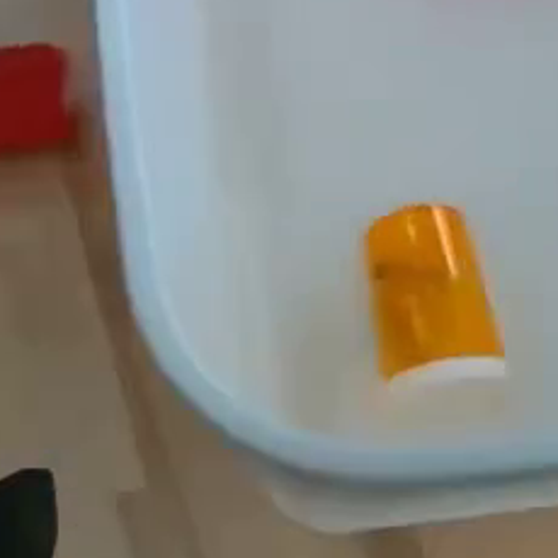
Would the orange bottle at (430, 297) make it through a 20 millimetres-wide passage?
no

How much length does the orange bottle at (430, 297) have (mm)?
about 63 millimetres

